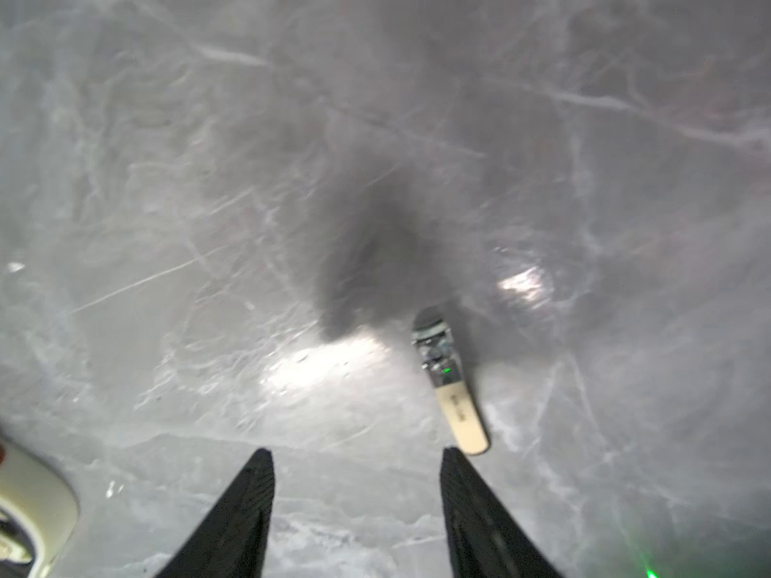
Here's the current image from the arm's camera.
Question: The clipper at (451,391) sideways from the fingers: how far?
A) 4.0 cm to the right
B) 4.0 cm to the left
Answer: A

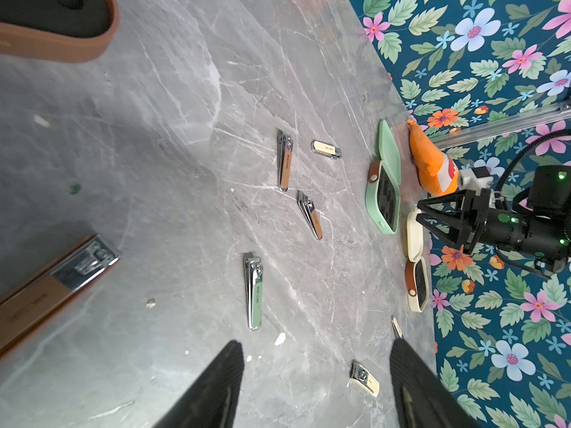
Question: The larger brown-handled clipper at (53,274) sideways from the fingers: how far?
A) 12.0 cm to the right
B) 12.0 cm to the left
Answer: B

